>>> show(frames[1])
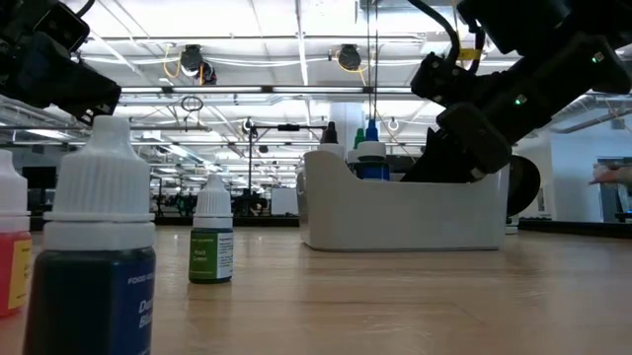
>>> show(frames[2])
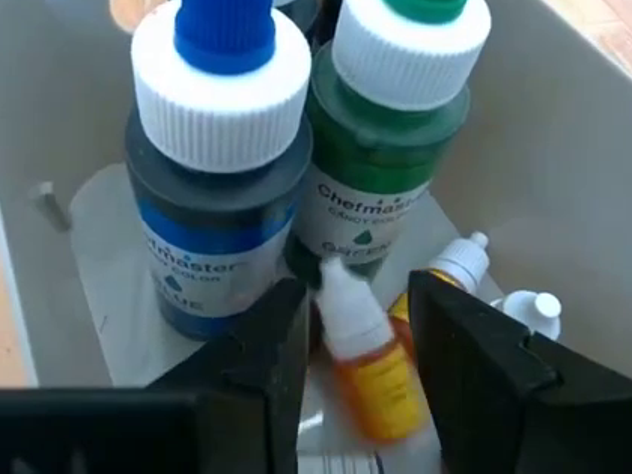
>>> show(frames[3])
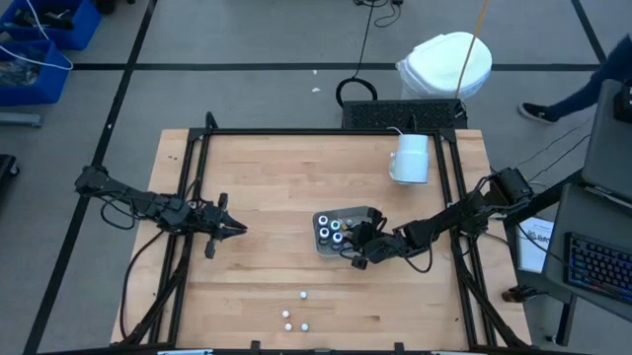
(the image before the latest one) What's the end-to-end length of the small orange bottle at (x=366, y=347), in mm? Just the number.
50

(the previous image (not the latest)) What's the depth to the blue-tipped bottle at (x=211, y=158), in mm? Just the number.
80

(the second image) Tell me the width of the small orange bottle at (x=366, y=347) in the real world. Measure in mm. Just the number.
17

